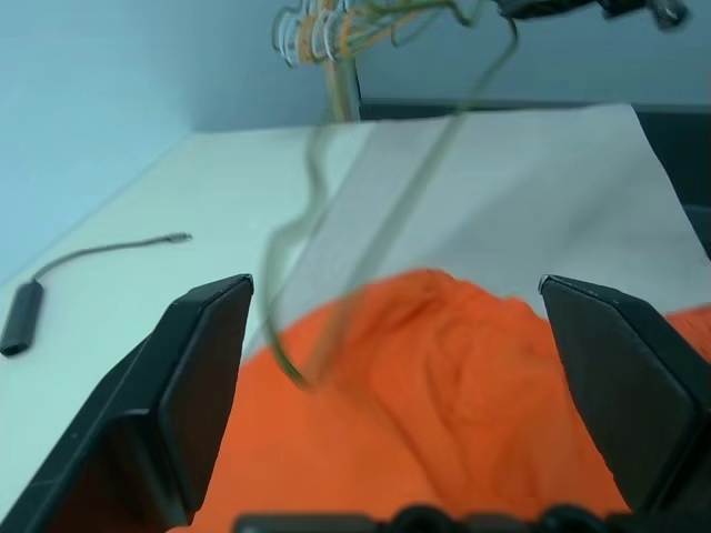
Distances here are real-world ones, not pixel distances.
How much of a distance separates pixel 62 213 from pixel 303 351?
510 millimetres

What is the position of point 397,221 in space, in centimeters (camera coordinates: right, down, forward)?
(5.1, -5.2, 50.2)

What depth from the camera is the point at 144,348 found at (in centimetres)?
6.9

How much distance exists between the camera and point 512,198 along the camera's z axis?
494 millimetres

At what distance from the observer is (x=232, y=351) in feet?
0.297

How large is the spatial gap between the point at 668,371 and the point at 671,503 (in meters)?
0.020

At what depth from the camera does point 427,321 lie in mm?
328

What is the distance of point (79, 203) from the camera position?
0.637 meters

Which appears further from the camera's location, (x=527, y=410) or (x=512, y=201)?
(x=512, y=201)

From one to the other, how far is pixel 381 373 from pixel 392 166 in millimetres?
383

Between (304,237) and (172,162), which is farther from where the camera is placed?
(172,162)

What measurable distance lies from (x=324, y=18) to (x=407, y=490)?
615 mm

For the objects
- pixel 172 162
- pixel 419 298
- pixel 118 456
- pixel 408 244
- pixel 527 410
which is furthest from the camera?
pixel 172 162

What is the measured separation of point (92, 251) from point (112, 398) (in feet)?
1.971

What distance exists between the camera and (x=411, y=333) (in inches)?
12.61

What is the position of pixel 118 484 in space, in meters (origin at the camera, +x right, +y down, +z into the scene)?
(-0.033, 0.031, 0.060)

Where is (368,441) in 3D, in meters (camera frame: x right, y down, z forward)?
(0.009, 0.103, 0.255)

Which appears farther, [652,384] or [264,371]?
[264,371]

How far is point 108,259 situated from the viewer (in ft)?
1.808

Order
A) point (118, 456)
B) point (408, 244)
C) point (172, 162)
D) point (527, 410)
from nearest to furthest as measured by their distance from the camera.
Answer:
point (118, 456)
point (527, 410)
point (408, 244)
point (172, 162)

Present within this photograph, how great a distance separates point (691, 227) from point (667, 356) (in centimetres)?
43.8

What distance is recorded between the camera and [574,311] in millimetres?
92

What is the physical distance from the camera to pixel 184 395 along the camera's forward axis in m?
0.066
